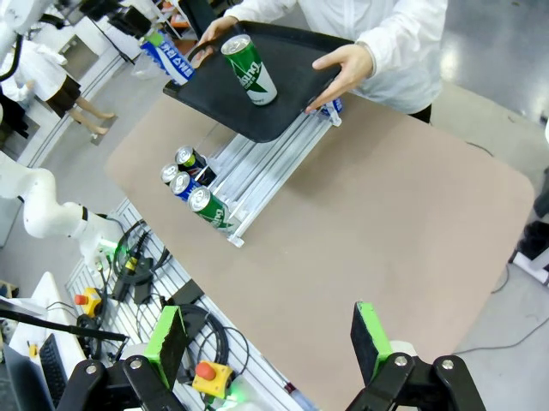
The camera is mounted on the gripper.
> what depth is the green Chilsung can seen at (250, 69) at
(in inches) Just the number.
19.1
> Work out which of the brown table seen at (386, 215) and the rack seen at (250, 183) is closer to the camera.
brown table
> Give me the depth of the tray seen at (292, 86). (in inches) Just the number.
21.7
